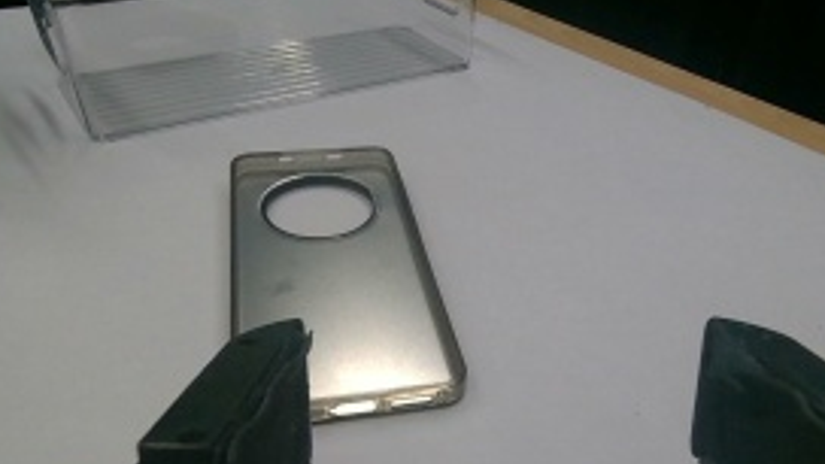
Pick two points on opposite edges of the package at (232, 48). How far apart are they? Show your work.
Real size ~ 25.2 cm
Edges: (47, 48), (468, 48)
Apparent size = 468 - 47 = 421 px
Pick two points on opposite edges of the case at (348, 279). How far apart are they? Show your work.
Real size ~ 8.0 cm
Edges: (233, 295), (428, 269)
Apparent size = sqrt((428 - 233)**2 + (295 - 269)**2) = 197 px
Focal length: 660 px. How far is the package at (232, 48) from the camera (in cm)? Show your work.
Distance from the camera = focal length * real size / apparent size = 660 * 25.2 / 421 = 39.5 cm
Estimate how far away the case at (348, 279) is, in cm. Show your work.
Distance from the camera = focal length * real size / apparent size = 660 * 8.0 / 197 = 26.8 cm
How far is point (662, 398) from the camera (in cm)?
23.4
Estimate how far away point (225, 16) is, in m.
0.351
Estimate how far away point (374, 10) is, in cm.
40.0
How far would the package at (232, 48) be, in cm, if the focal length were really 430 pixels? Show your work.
Distance from the camera = focal length * real size / apparent size = 430 * 25.2 / 421 = 25.7 cm
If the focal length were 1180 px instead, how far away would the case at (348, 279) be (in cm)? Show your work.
Distance from the camera = focal length * real size / apparent size = 1180 * 8.0 / 197 = 47.9 cm
